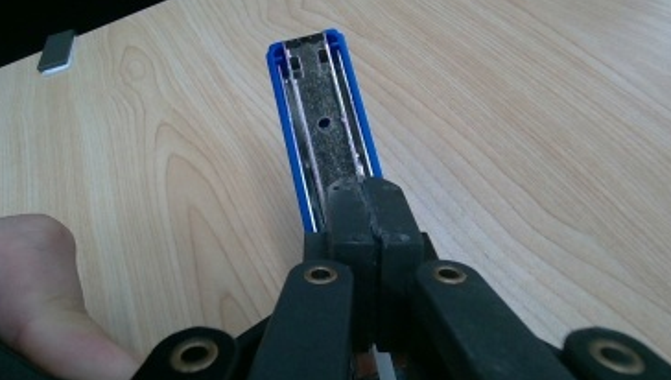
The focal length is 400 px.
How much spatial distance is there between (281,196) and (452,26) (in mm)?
149

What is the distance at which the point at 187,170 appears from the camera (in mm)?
201

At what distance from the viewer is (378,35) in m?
0.244

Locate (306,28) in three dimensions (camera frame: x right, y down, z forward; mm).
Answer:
(-19, -105, 262)

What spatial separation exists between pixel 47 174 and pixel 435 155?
0.207 meters

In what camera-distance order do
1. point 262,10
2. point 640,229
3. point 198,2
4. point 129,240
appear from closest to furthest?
point 640,229 < point 129,240 < point 262,10 < point 198,2

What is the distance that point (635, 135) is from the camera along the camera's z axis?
17.5 centimetres

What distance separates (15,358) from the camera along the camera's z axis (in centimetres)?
7.0

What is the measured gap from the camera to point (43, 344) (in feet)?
0.261

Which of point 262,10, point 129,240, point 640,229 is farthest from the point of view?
point 262,10

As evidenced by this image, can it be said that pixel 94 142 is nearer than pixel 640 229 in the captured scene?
No

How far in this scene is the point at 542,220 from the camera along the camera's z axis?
0.158 metres

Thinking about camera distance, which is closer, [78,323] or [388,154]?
[78,323]

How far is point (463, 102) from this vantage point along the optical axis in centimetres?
20.1

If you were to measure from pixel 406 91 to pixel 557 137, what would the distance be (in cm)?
7.5

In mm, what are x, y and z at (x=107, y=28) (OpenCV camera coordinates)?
(-174, -123, 301)

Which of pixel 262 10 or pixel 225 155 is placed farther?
pixel 262 10

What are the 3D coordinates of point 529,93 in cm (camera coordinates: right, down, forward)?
(9.6, -4.8, 19.9)

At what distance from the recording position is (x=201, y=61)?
256 mm

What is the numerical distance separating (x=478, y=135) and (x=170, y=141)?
15.9 cm

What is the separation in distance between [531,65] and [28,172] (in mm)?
279

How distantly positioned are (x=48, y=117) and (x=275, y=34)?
152mm

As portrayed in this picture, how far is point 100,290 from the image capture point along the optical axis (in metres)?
0.167
